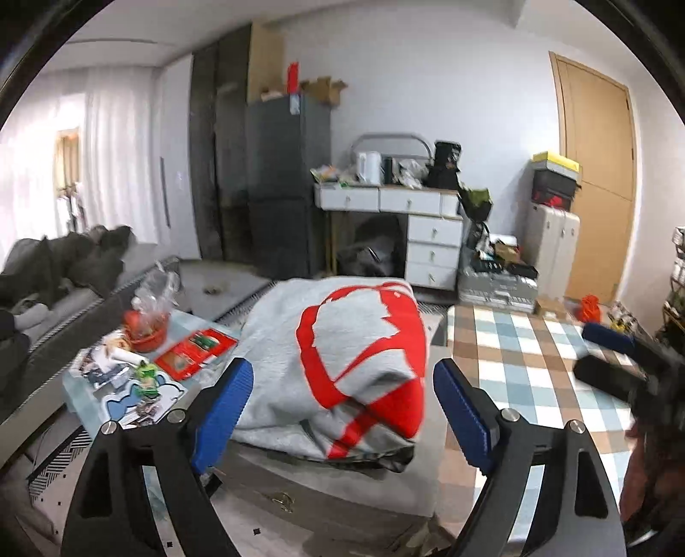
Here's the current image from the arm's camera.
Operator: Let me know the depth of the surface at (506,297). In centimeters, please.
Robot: The depth is 126 centimeters.
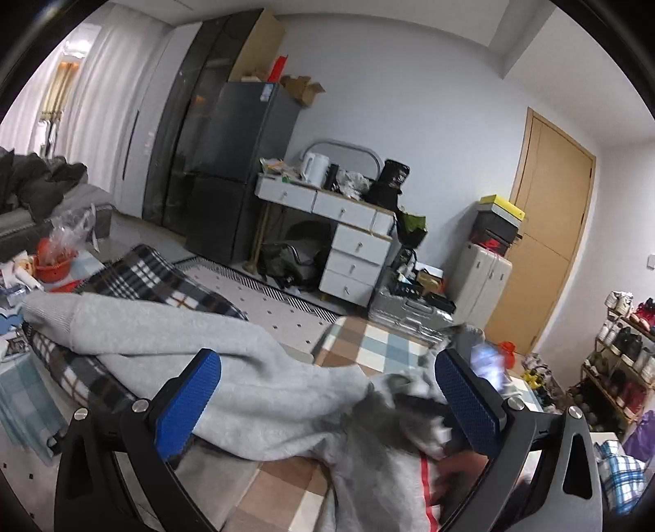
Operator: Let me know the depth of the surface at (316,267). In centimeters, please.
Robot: The depth is 171 centimeters.
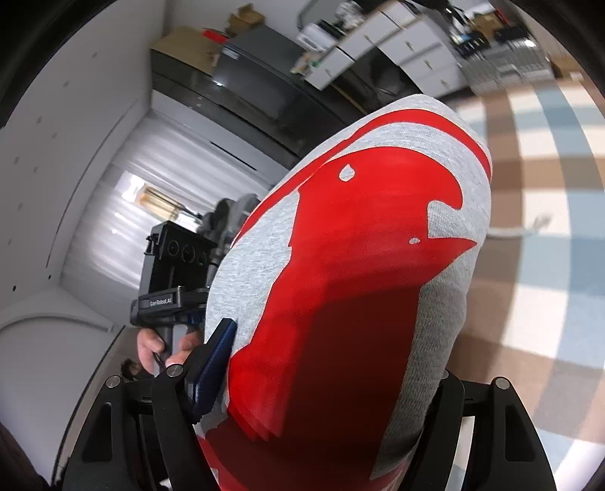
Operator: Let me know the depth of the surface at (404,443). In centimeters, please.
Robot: The depth is 6 centimeters.
